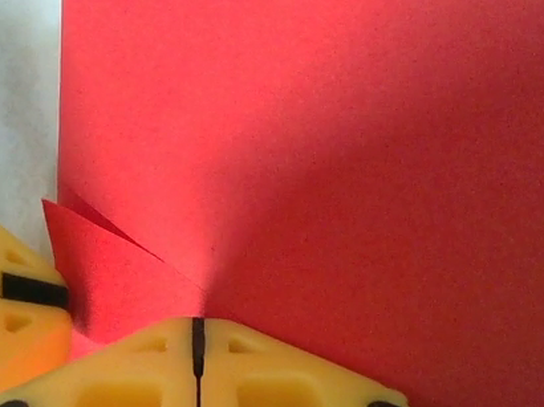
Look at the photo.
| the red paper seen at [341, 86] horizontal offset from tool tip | right 17 mm |
